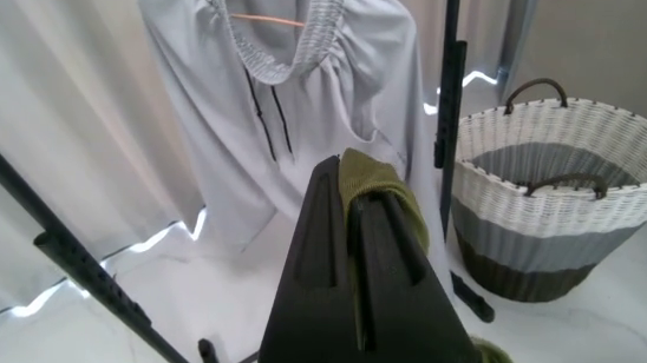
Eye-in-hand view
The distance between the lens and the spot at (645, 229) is 121.7 cm.
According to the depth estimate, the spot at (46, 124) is 103.3 cm from the camera.
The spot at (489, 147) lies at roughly 108.5 cm from the camera.
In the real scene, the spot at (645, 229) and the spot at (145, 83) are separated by 157.7 cm, point to point.
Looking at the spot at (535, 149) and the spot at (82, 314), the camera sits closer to the spot at (535, 149).
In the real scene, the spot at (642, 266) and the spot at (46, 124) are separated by 172.8 cm, point to point.
